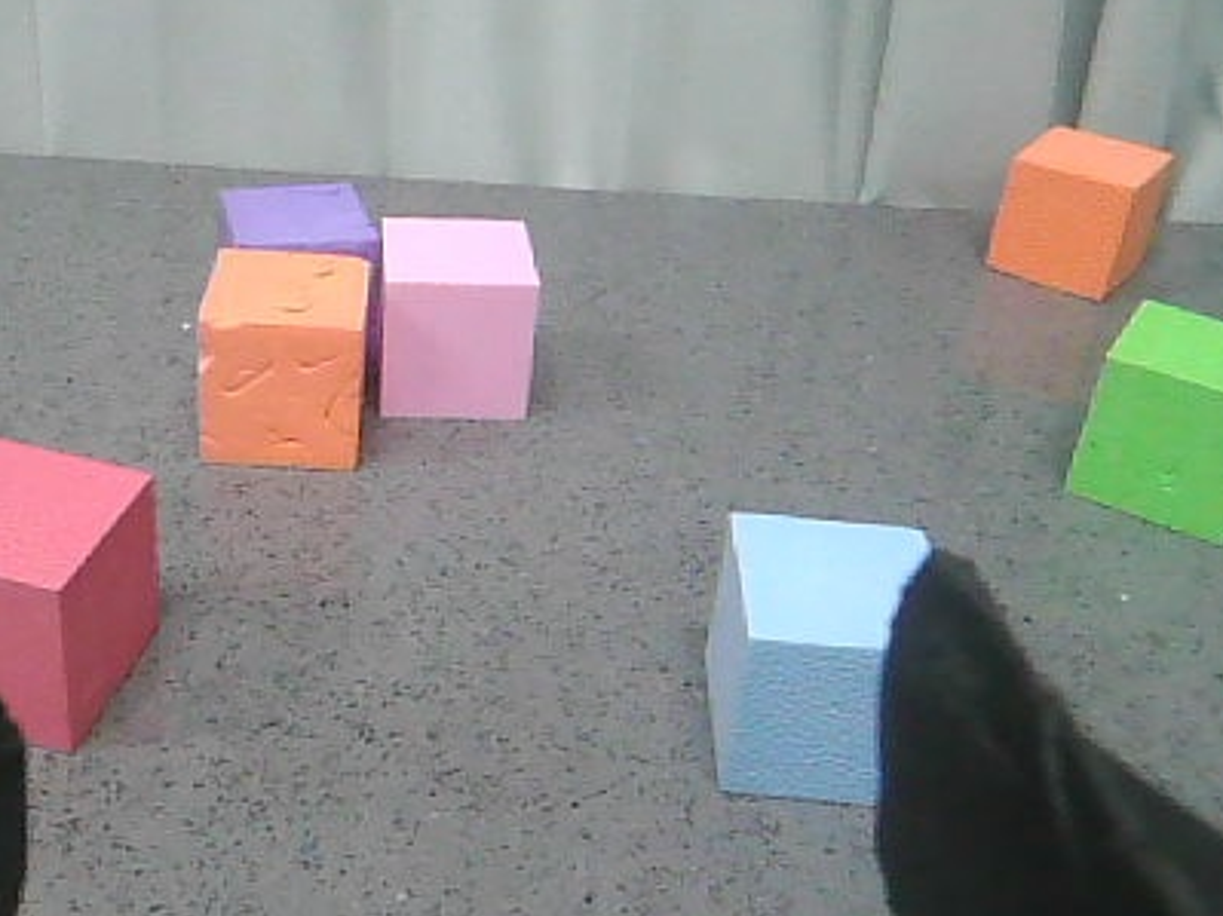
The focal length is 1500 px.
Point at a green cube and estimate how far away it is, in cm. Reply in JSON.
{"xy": [1190, 399], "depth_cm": 54.8}
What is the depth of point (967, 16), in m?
0.77
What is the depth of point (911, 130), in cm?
80.0
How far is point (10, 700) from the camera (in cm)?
43.2
